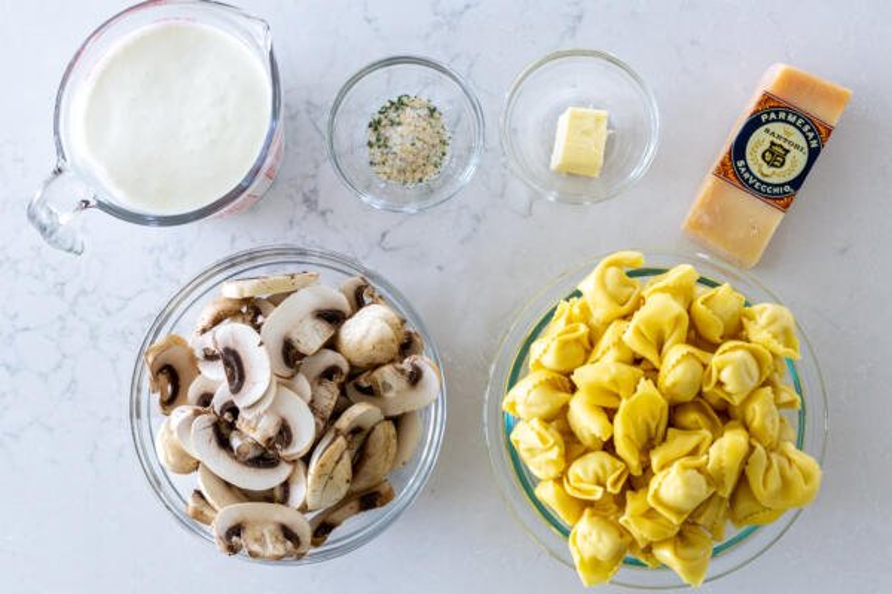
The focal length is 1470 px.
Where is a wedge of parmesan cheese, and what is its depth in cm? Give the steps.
Position in the image: (764, 164)
Endpoints: (714, 251), (815, 76)
Apparent span = sqrt((815 - 714)^2 + (251 - 76)^2) = 202 px
Real span: about 11.5 cm
Depth = focal length * real span / apparent span = 1470 * 11.5 / 202 = 83.7 cm
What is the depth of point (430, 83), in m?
0.863
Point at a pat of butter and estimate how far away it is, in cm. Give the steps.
Position in the image: (580, 141)
Endpoints: (574, 174), (586, 107)
Apparent span = sqrt((586 - 574)^2 + (174 - 107)^2) = 68 px
Real span: about 3.9 cm
Depth = focal length * real span / apparent span = 1470 * 3.9 / 68 = 84.3 cm
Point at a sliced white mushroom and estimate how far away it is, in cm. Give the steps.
Position in the image: (228, 461)
Endpoints: (192, 432), (278, 483)
Apparent span = sqrt((278 - 192)^2 + (483 - 432)^2) = 100 px
Real span: about 5.2 cm
Depth = focal length * real span / apparent span = 1470 * 5.2 / 100 = 76.4 cm
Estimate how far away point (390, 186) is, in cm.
85.7
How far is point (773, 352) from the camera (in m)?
0.721
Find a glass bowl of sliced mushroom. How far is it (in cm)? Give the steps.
Position in the image: (287, 404)
Endpoints: (222, 550), (356, 262)
Apparent span = sqrt((356 - 222)^2 + (550 - 262)^2) = 318 px
Real span: about 16.8 cm
Depth = focal length * real span / apparent span = 1470 * 16.8 / 318 = 77.7 cm
